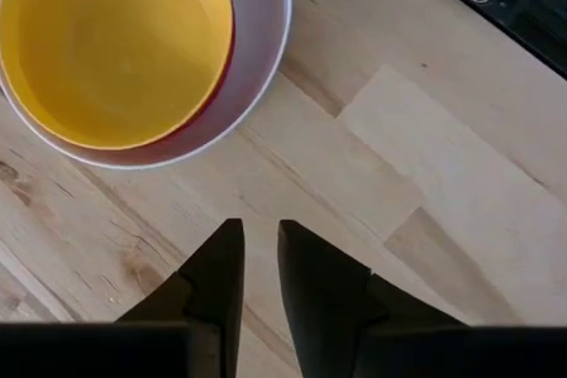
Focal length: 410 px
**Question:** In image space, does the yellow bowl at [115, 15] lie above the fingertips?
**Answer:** yes

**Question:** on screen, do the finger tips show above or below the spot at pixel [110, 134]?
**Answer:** below

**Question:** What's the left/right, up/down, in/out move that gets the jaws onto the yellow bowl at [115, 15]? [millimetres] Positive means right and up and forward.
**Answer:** [-73, 61, 155]

